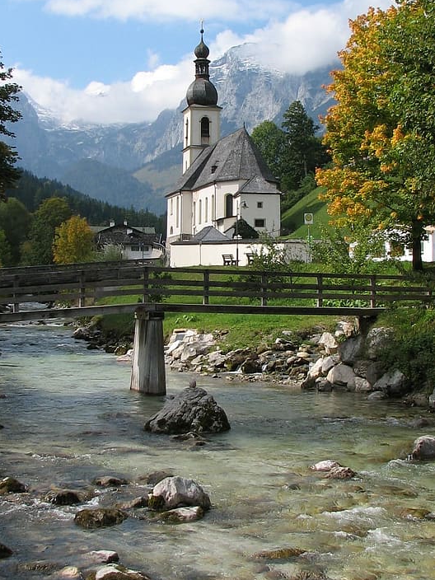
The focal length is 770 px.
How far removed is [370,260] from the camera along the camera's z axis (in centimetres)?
3353

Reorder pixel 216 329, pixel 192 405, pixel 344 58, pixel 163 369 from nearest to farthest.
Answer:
pixel 192 405 → pixel 163 369 → pixel 344 58 → pixel 216 329

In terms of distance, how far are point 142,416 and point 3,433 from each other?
13.1ft

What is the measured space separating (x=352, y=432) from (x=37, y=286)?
1029 cm

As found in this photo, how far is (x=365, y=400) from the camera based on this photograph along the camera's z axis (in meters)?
23.3

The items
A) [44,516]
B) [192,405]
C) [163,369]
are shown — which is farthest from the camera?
[163,369]

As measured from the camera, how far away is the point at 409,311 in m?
26.2

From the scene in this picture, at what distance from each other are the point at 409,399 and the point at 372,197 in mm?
8823

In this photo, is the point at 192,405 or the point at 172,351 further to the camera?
the point at 172,351

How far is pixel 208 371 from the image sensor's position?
31013mm

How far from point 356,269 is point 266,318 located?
5313mm

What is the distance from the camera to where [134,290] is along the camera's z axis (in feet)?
78.3

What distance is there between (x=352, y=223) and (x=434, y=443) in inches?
663

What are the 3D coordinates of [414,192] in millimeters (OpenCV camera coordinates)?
(6151, -3039, 23746)

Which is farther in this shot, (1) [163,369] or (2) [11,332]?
(2) [11,332]

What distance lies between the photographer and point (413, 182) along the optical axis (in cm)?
2238

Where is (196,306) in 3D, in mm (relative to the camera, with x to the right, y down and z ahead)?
(-651, 514, 24372)

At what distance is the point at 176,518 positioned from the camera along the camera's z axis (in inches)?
449

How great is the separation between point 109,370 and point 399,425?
15.1 meters

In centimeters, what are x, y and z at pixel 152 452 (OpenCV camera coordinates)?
(-131, 329, 1609)

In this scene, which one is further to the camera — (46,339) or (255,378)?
(46,339)

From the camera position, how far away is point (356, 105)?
29.6m

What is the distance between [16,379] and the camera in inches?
1118
